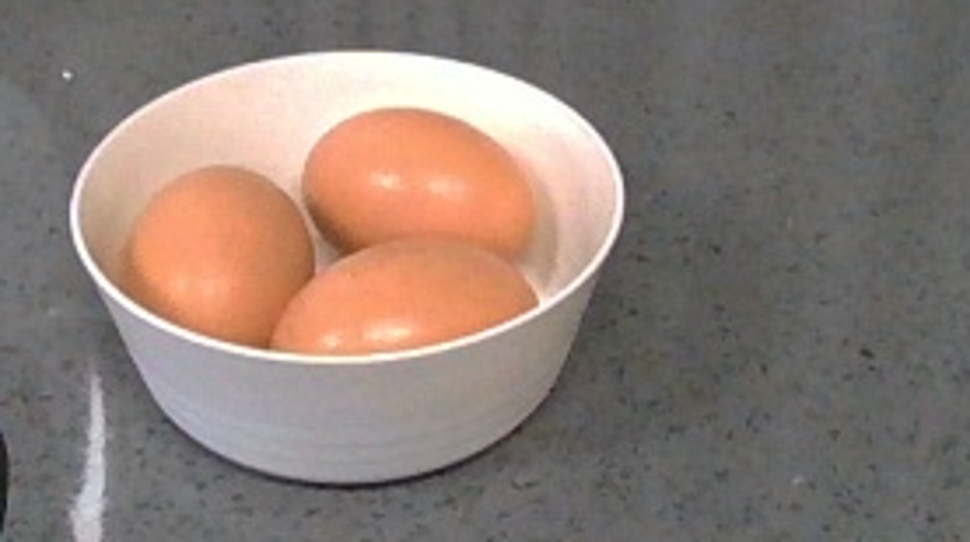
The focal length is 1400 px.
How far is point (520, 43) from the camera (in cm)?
46.2
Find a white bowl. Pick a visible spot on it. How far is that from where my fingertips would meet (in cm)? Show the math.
Where the fingertips would meet: pixel (539, 435), depth ≈ 10.0 cm
White bowl: pixel (292, 417), depth ≈ 26.9 cm
Ahead = object depth − fingertip depth = 26.9 − 10.0 = 16.9 cm
Right of the fingertips ≈ -3.4 cm
Down from the fingertips ≈ 3.5 cm
Straight-line distance = √(ahead² + right² + down²) = √(16.9² + (-3.4)² + 3.5²) = 17.6 cm
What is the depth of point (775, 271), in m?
0.354
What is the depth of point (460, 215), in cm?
31.7
